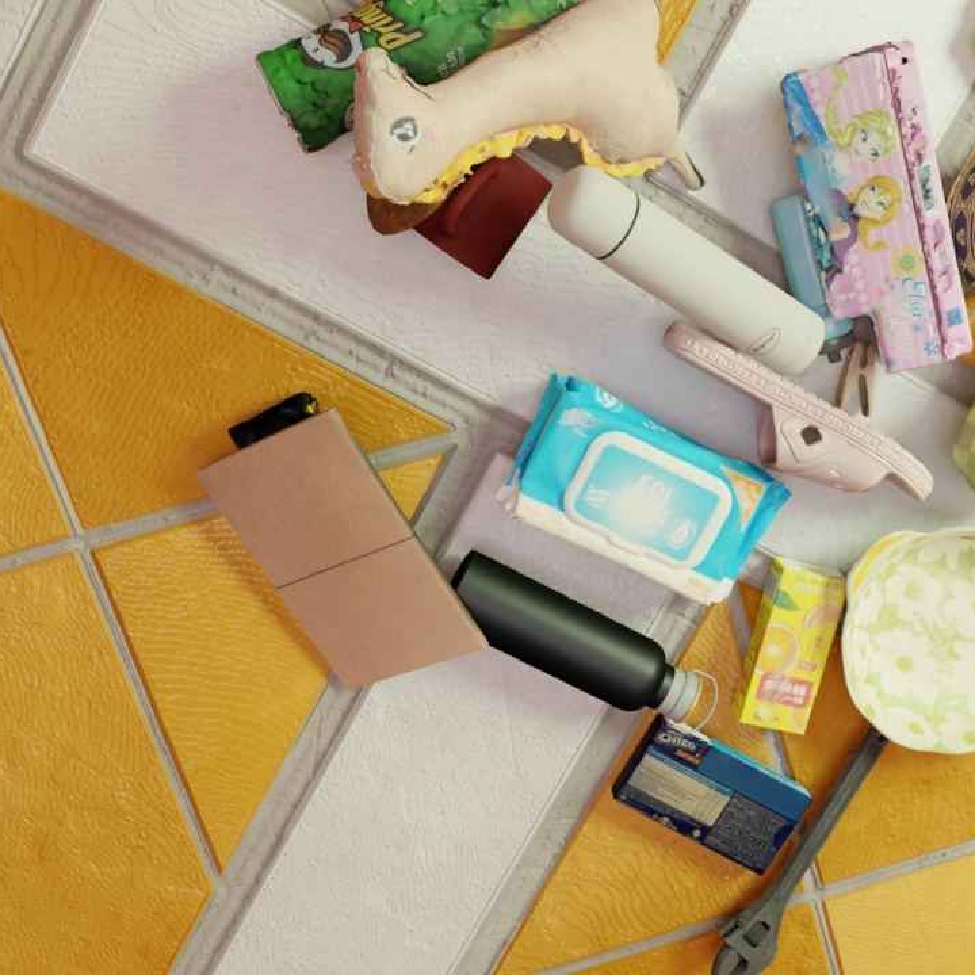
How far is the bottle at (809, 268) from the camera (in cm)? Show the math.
Edge pixels: (783, 198), (840, 360)
Actual size across the line of sight ≈ 13.0 cm
Apparent size = √((840 - 783)² + (360 - 198)²) = 172 px
Focal length ≈ 1240 px
Distance = focal length × actual size / apparent size = 1240 × 13.0 / 172 = 93.7 cm
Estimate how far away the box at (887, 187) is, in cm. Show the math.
Edge pixels: (845, 56), (913, 369)
Actual size across the line of sight ≈ 23.3 cm
Apparent size = √((913 - 845)² + (369 - 56)²) = 320 px
Distance = focal length × actual size / apparent size = 1240 × 23.3 / 320 = 90.3 cm
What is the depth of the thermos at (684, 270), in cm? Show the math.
Edge pixels: (553, 184), (817, 355)
Actual size across the line of sight ≈ 21.8 cm
Apparent size = √((817 - 553)² + (355 - 184)²) = 315 px
Distance = focal length × actual size / apparent size = 1240 × 21.8 / 315 = 85.8 cm
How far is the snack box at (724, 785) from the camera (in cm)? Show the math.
Edge pixels: (634, 751), (790, 835)
Actual size across the line of sight ≈ 14.7 cm
Apparent size = √((790 - 634)² + (835 - 751)²) = 177 px
Distance = focal length × actual size / apparent size = 1240 × 14.7 / 177 = 103.0 cm
